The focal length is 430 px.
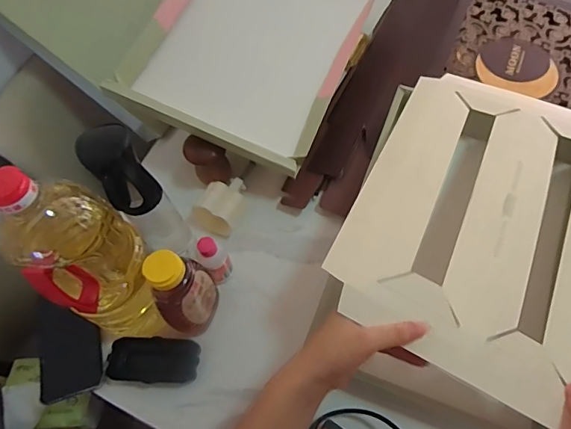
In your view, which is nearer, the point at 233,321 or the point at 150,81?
the point at 233,321

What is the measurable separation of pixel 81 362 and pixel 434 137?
53.6 cm

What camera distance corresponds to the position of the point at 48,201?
460 mm

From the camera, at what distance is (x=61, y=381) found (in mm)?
564

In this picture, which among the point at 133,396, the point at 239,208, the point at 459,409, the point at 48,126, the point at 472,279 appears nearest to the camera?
the point at 472,279

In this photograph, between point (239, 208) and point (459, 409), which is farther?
point (239, 208)

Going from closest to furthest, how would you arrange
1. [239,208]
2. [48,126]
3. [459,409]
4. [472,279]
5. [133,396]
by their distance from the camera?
[472,279], [459,409], [133,396], [239,208], [48,126]

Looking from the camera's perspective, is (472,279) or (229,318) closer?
(472,279)

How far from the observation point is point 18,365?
69.7 centimetres

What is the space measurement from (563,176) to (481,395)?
1.060 ft

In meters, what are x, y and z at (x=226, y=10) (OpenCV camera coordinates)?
(-0.098, -0.343, 0.730)

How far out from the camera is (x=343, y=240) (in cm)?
44.4

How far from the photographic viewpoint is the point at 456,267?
440mm

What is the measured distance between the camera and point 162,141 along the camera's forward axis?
74.9cm

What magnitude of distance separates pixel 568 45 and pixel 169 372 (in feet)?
2.600

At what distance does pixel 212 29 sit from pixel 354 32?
0.778 ft

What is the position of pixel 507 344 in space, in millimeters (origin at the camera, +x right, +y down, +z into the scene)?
(213, 125, 403)

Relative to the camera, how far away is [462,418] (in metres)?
0.496

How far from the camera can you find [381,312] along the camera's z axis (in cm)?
41.3

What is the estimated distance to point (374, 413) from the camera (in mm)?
486

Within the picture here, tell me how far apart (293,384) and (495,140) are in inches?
15.43

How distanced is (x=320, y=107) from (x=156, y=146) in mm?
291

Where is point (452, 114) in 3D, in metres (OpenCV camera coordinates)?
(0.226, -0.135, 0.570)
